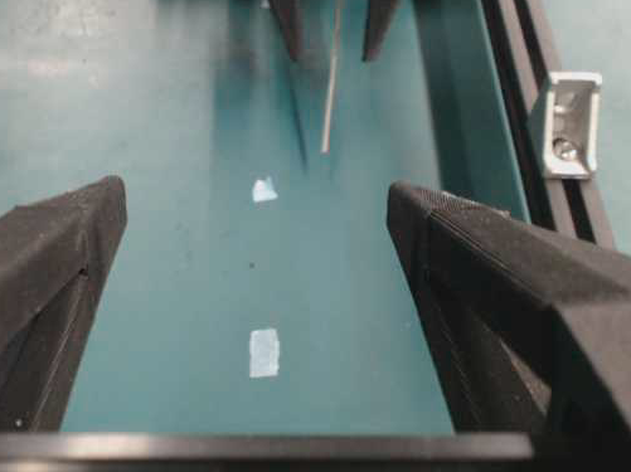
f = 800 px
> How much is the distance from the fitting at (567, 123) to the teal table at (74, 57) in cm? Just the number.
21.7
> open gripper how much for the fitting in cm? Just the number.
2.4
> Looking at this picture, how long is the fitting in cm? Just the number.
3.9
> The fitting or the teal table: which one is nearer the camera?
fitting
